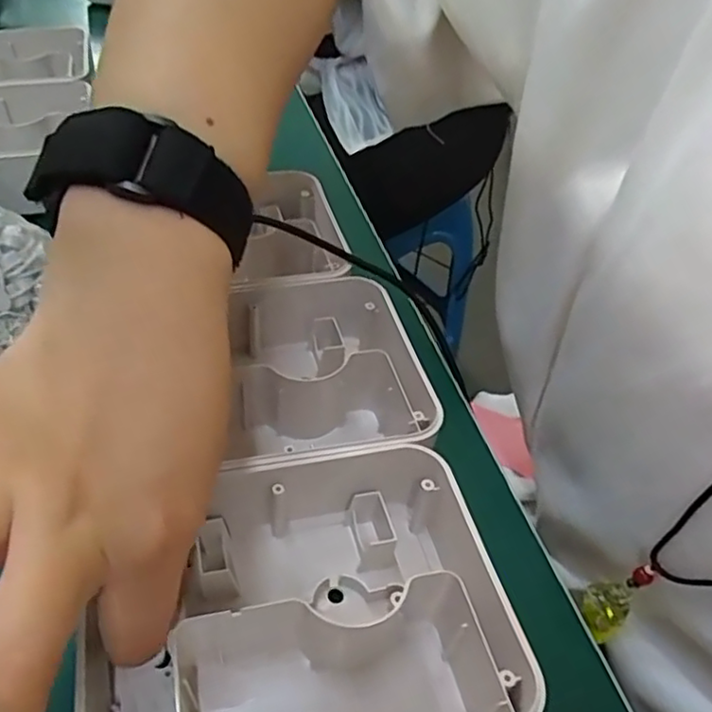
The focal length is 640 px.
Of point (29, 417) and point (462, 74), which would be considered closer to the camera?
point (29, 417)

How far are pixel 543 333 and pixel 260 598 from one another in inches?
6.49

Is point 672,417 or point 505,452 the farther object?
point 505,452

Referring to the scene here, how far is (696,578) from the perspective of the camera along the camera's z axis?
197 millimetres

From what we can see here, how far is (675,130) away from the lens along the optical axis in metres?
0.207

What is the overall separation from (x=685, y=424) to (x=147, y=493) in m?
0.153

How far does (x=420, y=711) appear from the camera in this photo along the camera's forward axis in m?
0.201

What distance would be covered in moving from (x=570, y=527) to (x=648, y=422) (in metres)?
0.066

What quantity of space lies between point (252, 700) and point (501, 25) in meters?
0.257

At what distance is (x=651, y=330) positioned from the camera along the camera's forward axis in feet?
0.660

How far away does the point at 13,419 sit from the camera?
15.1 centimetres

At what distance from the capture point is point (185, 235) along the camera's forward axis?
0.179 meters

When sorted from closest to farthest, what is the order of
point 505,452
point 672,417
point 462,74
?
1. point 672,417
2. point 462,74
3. point 505,452

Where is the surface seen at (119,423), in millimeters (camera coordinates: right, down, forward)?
(-60, 17, 155)

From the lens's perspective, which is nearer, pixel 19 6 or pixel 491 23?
pixel 491 23

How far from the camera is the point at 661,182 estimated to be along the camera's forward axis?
20.7cm

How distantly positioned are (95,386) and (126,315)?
0.022 meters

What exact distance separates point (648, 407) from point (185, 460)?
0.141 meters

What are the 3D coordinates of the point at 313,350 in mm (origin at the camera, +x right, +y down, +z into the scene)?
(-22, -2, 316)

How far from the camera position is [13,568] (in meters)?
0.128

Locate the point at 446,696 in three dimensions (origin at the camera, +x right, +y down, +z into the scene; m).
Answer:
(0.029, 0.111, 0.206)

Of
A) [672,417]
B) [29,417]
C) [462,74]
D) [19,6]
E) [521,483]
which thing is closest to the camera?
[29,417]

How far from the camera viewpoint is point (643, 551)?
0.705ft
